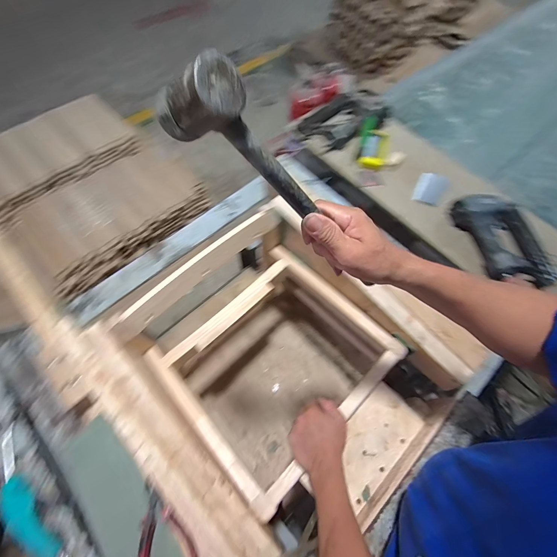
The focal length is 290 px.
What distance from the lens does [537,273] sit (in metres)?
0.648

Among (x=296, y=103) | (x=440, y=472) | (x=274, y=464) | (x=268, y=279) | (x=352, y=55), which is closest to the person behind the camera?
(x=440, y=472)

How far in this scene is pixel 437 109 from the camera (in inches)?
46.30

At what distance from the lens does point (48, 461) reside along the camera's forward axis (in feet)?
1.667

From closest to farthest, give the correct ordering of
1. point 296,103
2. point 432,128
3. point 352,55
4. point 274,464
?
point 274,464 < point 432,128 < point 296,103 < point 352,55

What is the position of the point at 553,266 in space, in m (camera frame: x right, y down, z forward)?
(0.603, -0.026, 0.646)

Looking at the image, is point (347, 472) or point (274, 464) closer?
point (347, 472)

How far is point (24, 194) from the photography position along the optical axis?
1360 mm

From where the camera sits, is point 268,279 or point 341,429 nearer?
point 341,429

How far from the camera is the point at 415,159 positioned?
0.849m

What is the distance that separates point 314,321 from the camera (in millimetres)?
1152

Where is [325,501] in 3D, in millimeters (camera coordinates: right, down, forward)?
(71, 337, 447)

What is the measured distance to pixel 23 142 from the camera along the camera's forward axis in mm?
1411

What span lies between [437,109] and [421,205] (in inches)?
27.81

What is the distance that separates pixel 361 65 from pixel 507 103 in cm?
126.7

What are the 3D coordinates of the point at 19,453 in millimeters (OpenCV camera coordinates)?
(-444, 301, 506)

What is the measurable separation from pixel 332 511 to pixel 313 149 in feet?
2.623

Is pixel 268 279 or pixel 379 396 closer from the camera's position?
pixel 379 396

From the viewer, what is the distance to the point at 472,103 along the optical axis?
116.5 centimetres

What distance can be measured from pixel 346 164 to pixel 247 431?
85.7cm

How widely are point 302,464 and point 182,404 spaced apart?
0.265 metres

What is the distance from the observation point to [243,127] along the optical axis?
0.837 feet

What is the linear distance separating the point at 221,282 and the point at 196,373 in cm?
58.1
